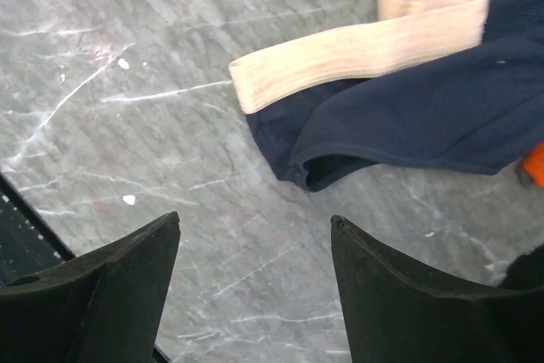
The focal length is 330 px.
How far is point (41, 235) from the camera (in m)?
0.276
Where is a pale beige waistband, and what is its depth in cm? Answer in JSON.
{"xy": [364, 51], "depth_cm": 21.9}
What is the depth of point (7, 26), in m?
0.227
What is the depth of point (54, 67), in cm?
23.6
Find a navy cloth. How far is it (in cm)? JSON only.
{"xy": [460, 113], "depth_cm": 21.9}
